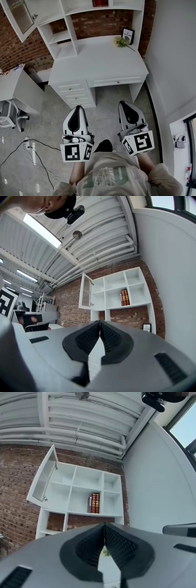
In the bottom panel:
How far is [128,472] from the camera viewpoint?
1595 mm

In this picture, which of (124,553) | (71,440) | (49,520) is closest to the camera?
(124,553)

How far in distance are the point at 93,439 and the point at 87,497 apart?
106.6 centimetres

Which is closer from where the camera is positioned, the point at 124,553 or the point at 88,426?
the point at 124,553

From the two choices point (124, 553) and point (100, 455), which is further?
point (100, 455)

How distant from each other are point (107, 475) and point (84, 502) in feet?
1.836

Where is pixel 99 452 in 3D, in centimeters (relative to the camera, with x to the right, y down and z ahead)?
(2.2, -82.2, 159.7)

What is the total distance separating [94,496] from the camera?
105.4 centimetres

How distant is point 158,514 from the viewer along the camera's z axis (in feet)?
2.715

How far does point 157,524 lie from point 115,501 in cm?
68.3

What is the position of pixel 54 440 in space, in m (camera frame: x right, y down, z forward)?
(-0.943, -1.036, 1.357)

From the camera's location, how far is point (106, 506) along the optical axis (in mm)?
1233

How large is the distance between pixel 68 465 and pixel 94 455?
85.3 centimetres

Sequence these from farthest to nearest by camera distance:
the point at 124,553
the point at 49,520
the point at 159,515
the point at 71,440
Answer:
the point at 71,440 > the point at 49,520 > the point at 159,515 > the point at 124,553

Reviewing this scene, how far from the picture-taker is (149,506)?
0.977 meters

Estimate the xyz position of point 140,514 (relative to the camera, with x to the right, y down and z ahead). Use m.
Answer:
(0.670, 0.392, 1.121)

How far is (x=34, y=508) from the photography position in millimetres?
980

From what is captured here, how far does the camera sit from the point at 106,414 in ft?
3.764

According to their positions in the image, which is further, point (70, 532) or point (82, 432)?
point (82, 432)

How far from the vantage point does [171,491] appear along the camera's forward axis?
26.92 inches

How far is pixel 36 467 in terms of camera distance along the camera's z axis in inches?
48.26

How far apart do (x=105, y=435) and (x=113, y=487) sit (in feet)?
4.141

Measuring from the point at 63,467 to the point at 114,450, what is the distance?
1.080m
